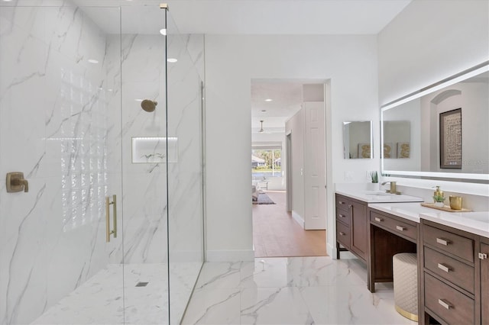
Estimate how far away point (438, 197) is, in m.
2.320
